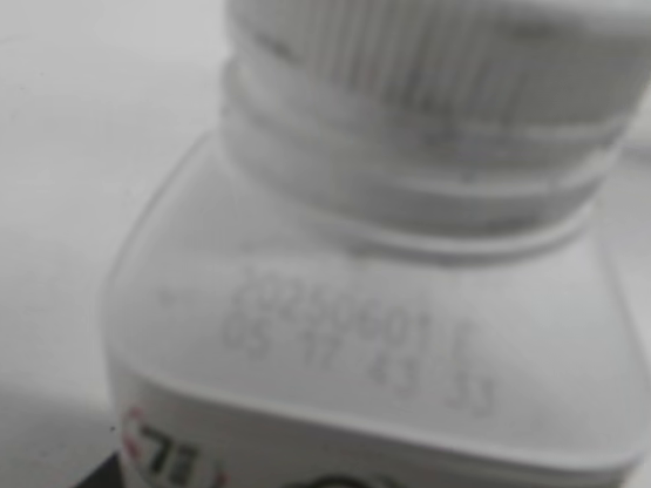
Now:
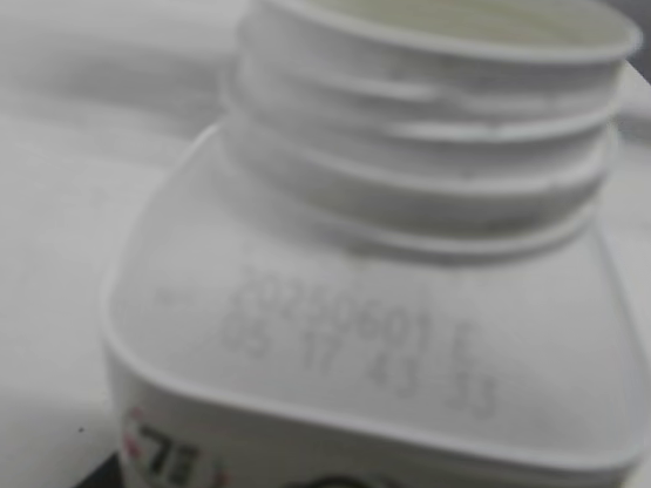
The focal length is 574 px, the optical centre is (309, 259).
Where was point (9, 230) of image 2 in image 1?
[40, 234]
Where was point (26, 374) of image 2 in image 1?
[56, 376]
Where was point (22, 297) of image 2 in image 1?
[52, 300]
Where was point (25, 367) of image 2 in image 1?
[55, 369]
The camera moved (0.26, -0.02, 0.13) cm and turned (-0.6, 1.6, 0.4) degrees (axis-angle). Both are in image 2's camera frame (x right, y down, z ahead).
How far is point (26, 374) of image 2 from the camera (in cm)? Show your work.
In image 1: (56, 376)
Lens distortion: small
With the camera's turn undone = (56, 376) rotated by (0.6, -1.6, -0.4) degrees = (38, 373)
Shift in x = 38 - 26 = 12 px
Pixels from centre = 38 - 309 = -271 px
Depth = (focal length * move right - pixels from centre * move ahead) / shift = (574 * 0.26 - (-271) * 0.13) / 12 = (149.24 - (-35.23)) / 12 = 184.47 / 12 = 15.4 cm
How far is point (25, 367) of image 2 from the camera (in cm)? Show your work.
In image 1: (55, 369)
Lens distortion: small
With the camera's turn undone = (55, 369) rotated by (0.6, -1.6, -0.4) degrees = (37, 366)
Shift in x = 37 - 25 = 12 px
Pixels from centre = 37 - 309 = -272 px
Depth = (focal length * move right - pixels from centre * move ahead) / shift = (574 * 0.26 - (-272) * 0.13) / 12 = (149.24 - (-35.36)) / 12 = 184.6 / 12 = 15.4 cm
